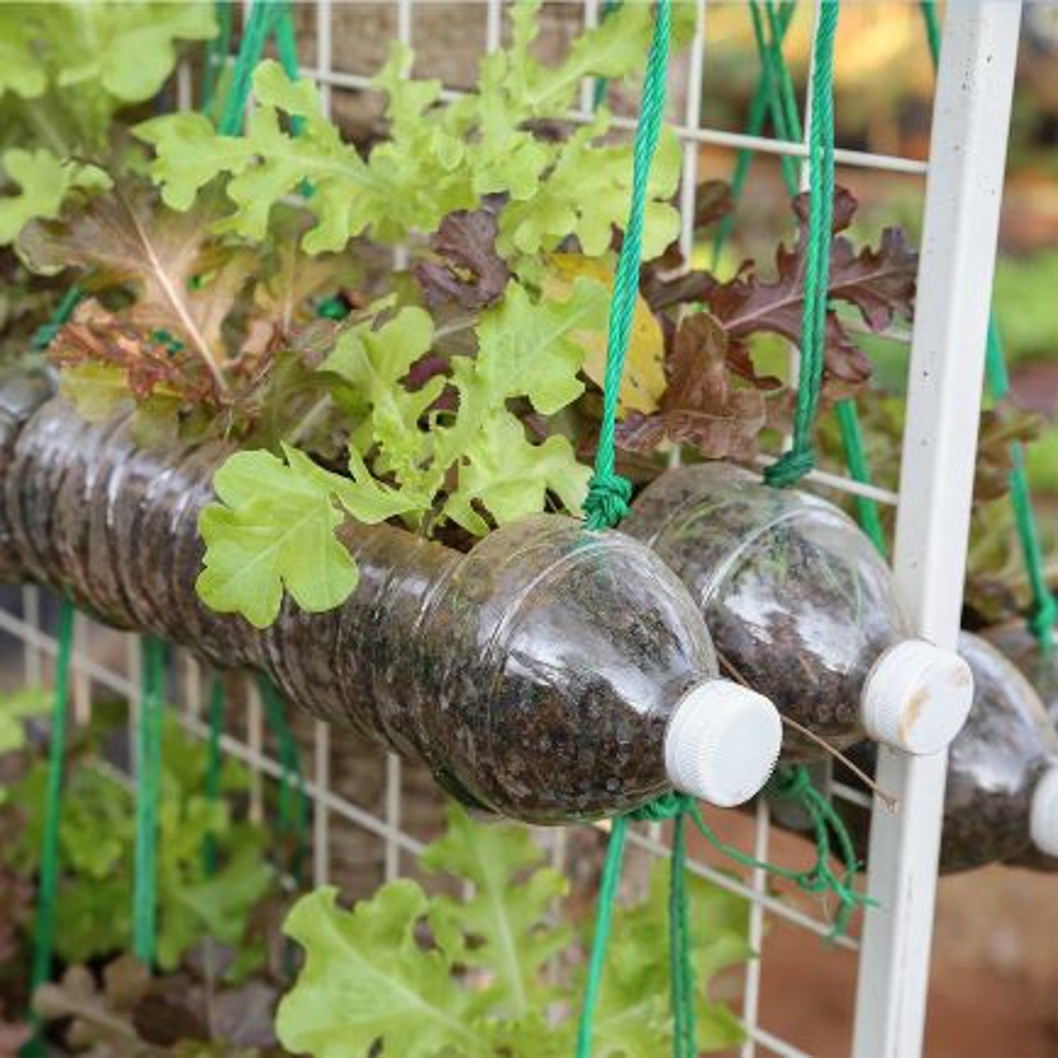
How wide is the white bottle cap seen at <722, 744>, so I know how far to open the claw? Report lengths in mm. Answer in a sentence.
In reality, the white bottle cap seen at <722, 744> is 30 millimetres wide.
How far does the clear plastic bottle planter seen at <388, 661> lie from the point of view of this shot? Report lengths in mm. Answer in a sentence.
The estimated depth of the clear plastic bottle planter seen at <388, 661> from the camera is 821 millimetres.
